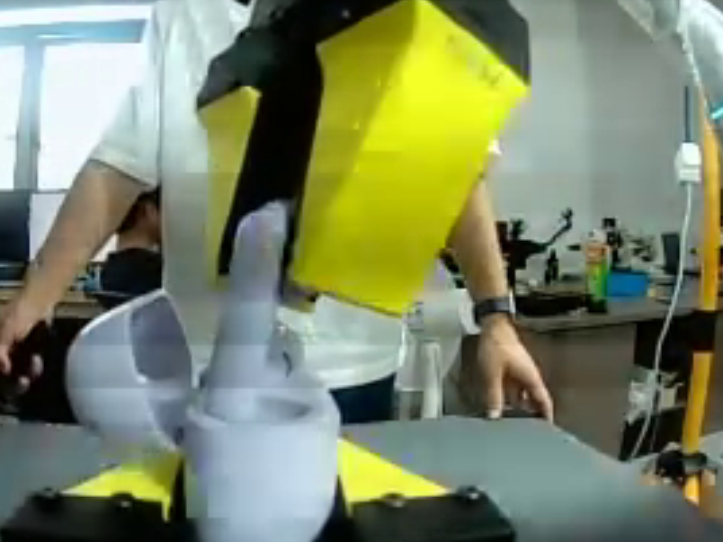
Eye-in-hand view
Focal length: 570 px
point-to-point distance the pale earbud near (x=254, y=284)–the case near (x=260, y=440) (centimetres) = 2.4
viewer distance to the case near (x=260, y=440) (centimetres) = 8.3
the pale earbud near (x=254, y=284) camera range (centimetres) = 7.9
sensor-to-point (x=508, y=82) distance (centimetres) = 7.7
